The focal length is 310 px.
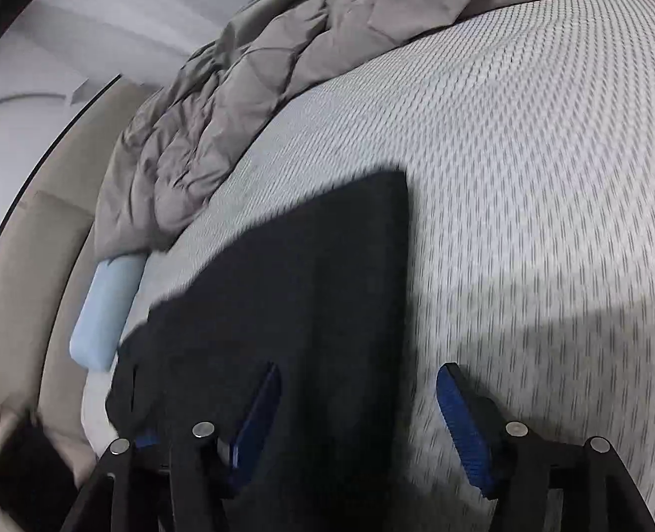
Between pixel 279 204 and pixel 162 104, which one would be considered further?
pixel 162 104

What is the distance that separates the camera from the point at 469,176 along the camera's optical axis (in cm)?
16.1

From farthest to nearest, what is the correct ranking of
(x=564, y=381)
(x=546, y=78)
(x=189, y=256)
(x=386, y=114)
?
(x=189, y=256), (x=386, y=114), (x=546, y=78), (x=564, y=381)

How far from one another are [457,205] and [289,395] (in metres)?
0.134

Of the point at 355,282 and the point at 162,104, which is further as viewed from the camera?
the point at 162,104

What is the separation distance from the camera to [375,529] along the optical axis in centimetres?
9.8

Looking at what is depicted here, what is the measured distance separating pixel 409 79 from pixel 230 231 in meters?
0.283

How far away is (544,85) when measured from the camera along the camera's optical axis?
14.4 cm

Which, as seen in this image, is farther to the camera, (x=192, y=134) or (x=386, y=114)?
(x=192, y=134)

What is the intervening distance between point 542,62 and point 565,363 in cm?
21.9

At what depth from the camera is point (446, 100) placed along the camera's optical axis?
20.8cm

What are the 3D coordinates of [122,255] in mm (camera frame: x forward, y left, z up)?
(787, 630, 45)

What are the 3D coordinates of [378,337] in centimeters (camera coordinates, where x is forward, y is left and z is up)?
(13.7, -2.3, -3.3)

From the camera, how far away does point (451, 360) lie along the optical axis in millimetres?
122

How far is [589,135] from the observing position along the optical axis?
0.362 ft

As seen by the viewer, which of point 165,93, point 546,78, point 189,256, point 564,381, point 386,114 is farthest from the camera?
point 165,93

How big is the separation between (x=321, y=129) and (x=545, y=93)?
0.249 meters

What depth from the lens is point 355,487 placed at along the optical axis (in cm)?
10.7

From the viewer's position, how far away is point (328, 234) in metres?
0.179

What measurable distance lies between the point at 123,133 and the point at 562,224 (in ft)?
3.426

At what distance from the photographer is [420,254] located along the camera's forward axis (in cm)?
16.2

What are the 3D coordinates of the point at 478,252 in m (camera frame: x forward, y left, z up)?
(0.137, -0.073, 0.008)

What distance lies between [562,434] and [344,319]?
0.367ft
